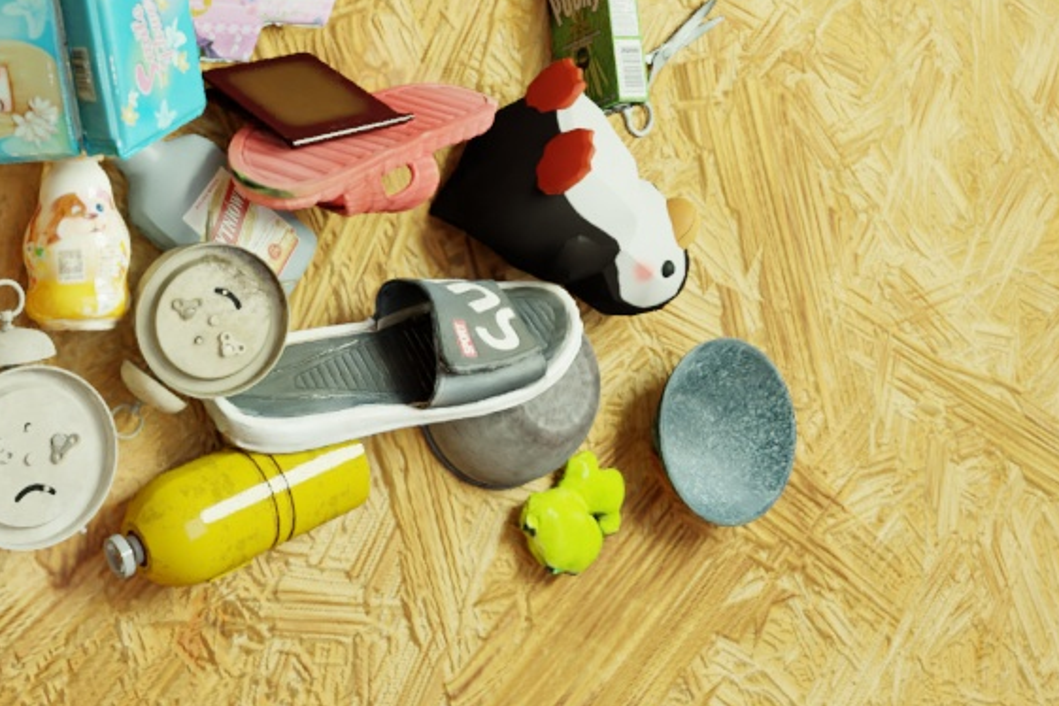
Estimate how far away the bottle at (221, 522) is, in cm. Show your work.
Edges: (106, 561), (364, 446)
Real span across the line of sight: about 17.3 cm
Apparent span = sqrt((364 - 106)^2 + (561 - 446)^2) = 282 px
Focal length: about 1730 px
Distance from the camera = focal length * real span / apparent span = 1730 * 17.3 / 282 = 106.1 cm
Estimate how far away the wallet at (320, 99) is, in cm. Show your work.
Edges: (204, 72), (411, 119)
Real span across the line of sight: about 13.5 cm
Apparent span = sqrt((411 - 204)^2 + (119 - 72)^2) = 212 px
Distance from the camera = focal length * real span / apparent span = 1730 * 13.5 / 212 = 110.2 cm
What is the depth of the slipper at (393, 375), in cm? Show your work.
Edges: (204, 404), (583, 330)
Real span across the line of sight: about 24.5 cm
Apparent span = sqrt((583 - 204)^2 + (404 - 330)^2) = 386 px
Distance from the camera = focal length * real span / apparent span = 1730 * 24.5 / 386 = 109.8 cm
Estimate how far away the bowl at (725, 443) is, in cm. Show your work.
Edges: (725, 336), (725, 526)
Real span across the line of sight: about 14.1 cm
Apparent span = 526 - 336 = 190 px
Distance from the camera = focal length * real span / apparent span = 1730 * 14.1 / 190 = 128.4 cm
